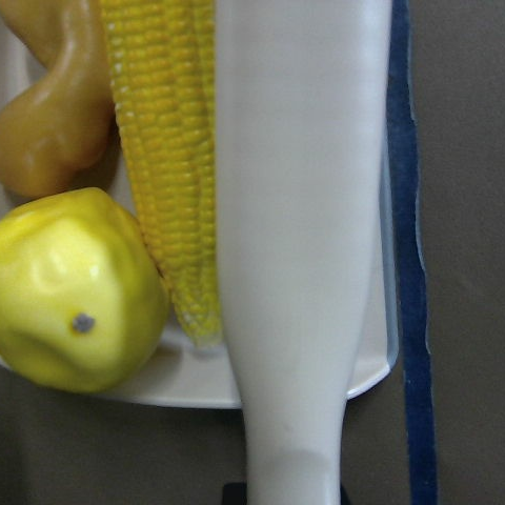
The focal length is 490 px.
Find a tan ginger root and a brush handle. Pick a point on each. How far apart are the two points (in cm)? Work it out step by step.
Tan ginger root: at (49, 134), depth ≈ 17.7 cm
Brush handle: at (302, 63), depth ≈ 9.4 cm
Gap across the image ≈ 8.2 cm
Depth gap = 17.7 − 9.4 = 8.3 cm
Straight-line distance = √(gap across the image² + depth gap²) = √(8.2² + 8.3²) = 11.7 cm
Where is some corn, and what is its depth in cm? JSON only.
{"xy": [160, 41], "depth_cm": 13.7}
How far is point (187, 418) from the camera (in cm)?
21.9
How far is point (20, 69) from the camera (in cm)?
20.8
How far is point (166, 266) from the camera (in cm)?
14.6
